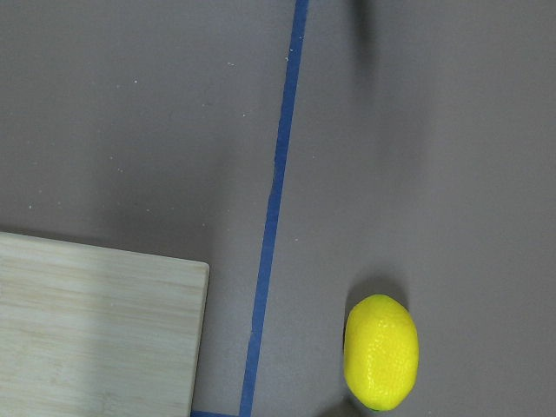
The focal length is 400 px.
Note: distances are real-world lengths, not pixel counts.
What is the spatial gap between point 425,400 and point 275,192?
0.209m

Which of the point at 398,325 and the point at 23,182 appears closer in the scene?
the point at 398,325

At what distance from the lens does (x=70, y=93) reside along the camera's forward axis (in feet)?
1.066

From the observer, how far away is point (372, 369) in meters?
0.285

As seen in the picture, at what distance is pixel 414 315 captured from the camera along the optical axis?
0.326 meters

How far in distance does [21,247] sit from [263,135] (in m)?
0.212

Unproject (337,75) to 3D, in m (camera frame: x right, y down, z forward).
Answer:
(0.046, -0.105, 0.319)

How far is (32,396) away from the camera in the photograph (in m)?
0.322

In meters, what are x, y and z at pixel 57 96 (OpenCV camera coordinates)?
(-0.180, -0.090, 0.326)

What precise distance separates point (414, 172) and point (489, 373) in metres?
0.175

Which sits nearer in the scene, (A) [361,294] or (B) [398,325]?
(B) [398,325]

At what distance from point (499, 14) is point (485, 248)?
18.5cm

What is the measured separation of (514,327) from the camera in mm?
324

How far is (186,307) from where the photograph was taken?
0.317 metres

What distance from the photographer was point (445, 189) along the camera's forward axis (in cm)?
32.1

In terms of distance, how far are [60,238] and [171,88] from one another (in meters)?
0.154

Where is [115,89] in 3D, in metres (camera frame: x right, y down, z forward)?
(-0.132, -0.095, 0.324)

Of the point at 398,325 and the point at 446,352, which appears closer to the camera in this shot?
the point at 398,325

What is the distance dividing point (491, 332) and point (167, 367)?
26.2 cm

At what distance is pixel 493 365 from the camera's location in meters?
0.325

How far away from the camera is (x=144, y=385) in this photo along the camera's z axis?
32.0cm
